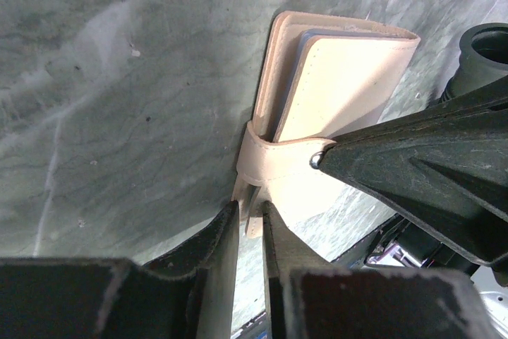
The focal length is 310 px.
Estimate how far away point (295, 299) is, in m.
0.035
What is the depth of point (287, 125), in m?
0.114
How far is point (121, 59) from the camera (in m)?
0.079
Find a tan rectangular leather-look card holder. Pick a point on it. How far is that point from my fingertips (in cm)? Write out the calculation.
Where the fingertips would meet: at (250, 207), depth ≈ 14.9 cm
Tan rectangular leather-look card holder: at (317, 104), depth ≈ 11.5 cm
Forward = object depth - fingertip depth = 11.5 - 14.9 = -3.4 cm
Right of the fingertips ≈ 2.6 cm
Down from the fingertips ≈ -4.3 cm
Straight-line distance = √(forward² + right² + down²) = √((-3.4)² + 2.6² + (-4.3)²) = 6.1 cm
